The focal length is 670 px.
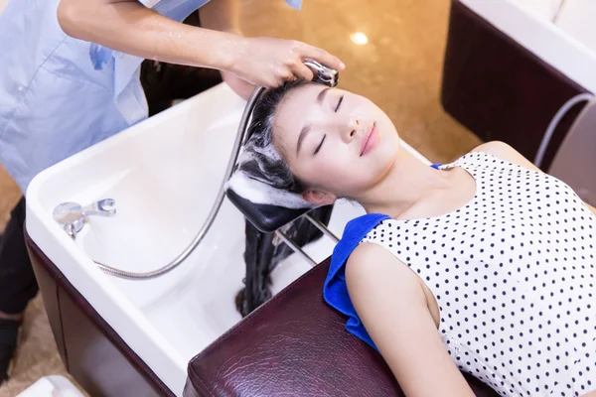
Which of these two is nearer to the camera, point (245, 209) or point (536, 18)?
point (245, 209)

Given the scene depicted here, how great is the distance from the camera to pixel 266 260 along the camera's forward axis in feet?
5.23

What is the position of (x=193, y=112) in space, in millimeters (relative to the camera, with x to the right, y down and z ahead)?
(-245, -201, 1562)

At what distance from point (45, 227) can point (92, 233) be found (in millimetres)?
139

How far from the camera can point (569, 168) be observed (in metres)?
1.85

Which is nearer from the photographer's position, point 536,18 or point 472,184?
point 472,184

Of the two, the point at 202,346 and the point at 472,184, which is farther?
the point at 202,346

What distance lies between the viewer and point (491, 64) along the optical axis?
204 centimetres

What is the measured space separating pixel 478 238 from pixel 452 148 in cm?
132

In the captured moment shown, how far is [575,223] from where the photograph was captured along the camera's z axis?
1208 millimetres

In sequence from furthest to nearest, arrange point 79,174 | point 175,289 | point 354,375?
point 175,289 > point 79,174 > point 354,375

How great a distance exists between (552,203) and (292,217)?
0.50m

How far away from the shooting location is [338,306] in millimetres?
1206

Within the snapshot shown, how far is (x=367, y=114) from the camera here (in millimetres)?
1266

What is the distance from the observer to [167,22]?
45.7 inches

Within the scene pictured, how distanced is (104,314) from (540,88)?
53.5 inches

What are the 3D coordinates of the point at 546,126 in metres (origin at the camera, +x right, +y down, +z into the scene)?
(0.73, -0.21, 1.97)

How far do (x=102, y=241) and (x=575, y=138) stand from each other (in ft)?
4.12

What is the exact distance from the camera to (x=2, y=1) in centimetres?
238

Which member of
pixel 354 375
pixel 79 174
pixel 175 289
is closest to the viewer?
pixel 354 375

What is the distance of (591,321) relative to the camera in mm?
1116

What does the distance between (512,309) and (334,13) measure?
1972 millimetres

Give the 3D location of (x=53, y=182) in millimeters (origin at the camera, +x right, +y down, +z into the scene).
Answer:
(-502, -34, 1369)
